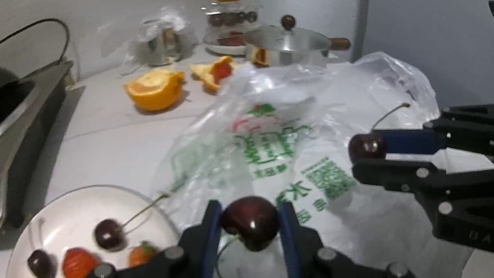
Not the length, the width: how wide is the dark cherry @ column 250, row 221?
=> 2.7 cm.
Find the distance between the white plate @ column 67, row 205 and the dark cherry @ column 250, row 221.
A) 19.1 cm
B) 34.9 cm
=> A
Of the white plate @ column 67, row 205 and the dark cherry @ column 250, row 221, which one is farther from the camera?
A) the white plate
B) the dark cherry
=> A
